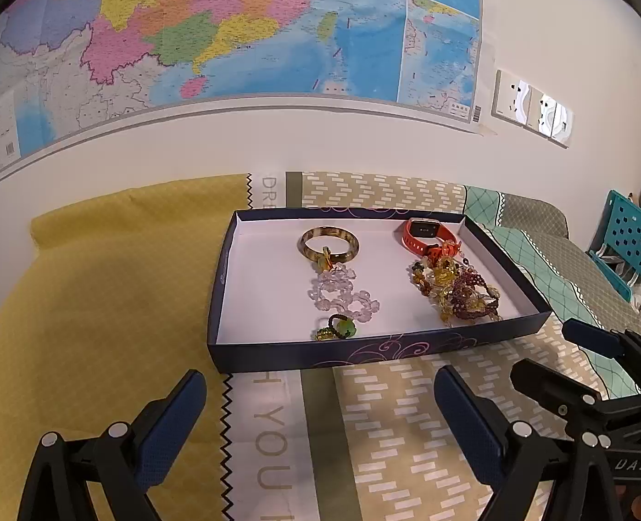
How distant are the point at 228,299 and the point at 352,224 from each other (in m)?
0.17

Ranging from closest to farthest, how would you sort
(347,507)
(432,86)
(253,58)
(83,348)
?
(347,507)
(83,348)
(253,58)
(432,86)

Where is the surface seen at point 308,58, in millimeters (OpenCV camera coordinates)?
(-15, -267, 301)

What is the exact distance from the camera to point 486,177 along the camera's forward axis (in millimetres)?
434

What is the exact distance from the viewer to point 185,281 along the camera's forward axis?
0.25 m

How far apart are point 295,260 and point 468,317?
17.4 cm

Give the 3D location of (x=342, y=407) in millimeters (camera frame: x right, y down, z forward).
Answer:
(14, 92, 159)

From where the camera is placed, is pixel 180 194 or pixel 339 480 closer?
pixel 339 480

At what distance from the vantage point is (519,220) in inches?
18.00

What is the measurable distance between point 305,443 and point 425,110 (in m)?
0.43

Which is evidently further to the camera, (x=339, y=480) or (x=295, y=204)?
(x=295, y=204)

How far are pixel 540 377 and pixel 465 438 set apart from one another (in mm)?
64

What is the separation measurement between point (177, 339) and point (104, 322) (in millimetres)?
85

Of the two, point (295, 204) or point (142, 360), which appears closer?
point (142, 360)

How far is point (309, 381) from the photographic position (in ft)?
0.57

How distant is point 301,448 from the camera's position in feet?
0.44

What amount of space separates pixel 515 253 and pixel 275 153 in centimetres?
36.9

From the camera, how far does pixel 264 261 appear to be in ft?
0.90

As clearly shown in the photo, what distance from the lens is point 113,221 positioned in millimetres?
338

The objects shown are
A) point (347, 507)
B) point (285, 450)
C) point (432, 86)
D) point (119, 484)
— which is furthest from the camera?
point (432, 86)

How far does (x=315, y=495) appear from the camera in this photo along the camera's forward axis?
0.11 metres

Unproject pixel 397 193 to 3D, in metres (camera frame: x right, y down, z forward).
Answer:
(0.114, -0.103, 0.405)

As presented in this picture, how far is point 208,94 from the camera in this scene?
306mm
